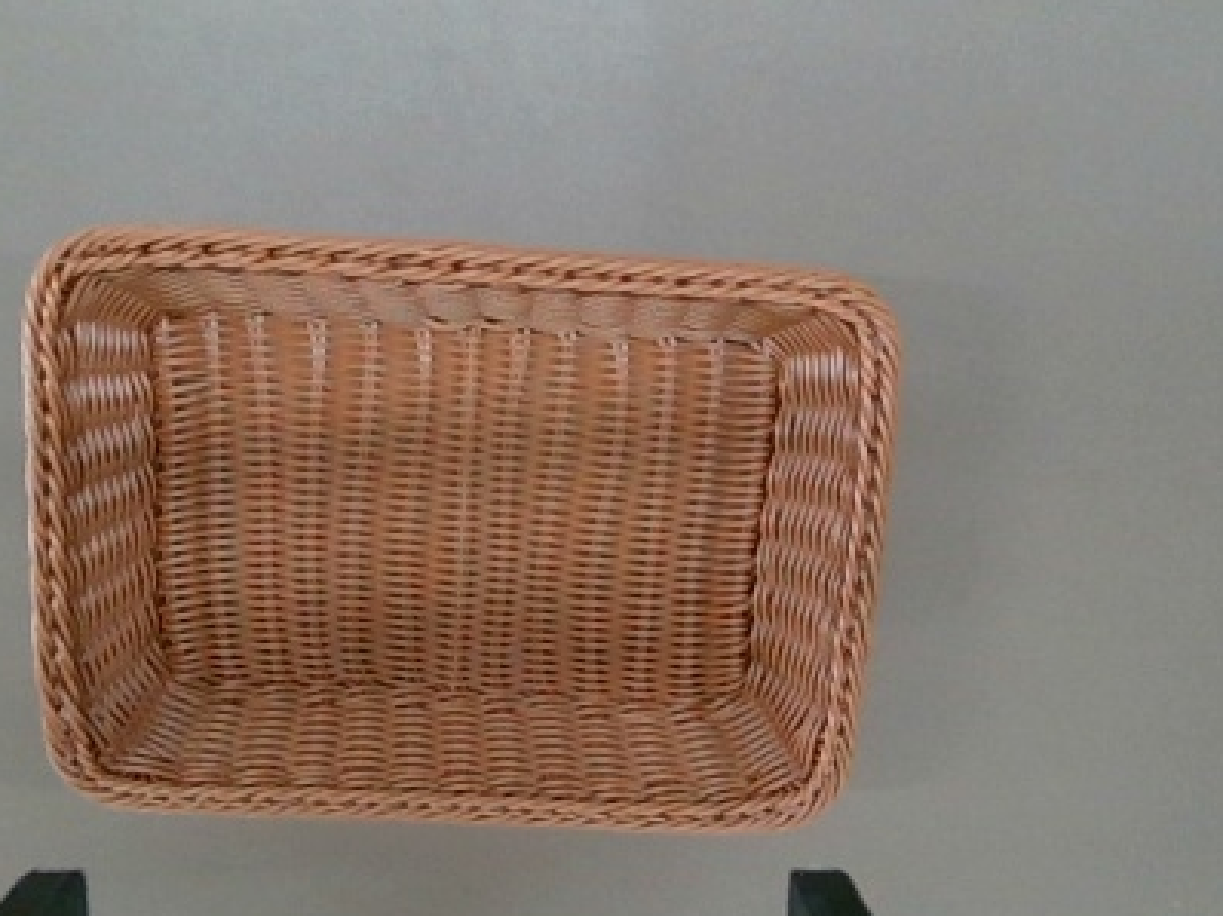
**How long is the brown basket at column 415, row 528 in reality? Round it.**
0.34 metres

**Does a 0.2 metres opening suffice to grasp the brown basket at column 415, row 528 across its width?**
no

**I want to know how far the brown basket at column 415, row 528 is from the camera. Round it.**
0.54 metres

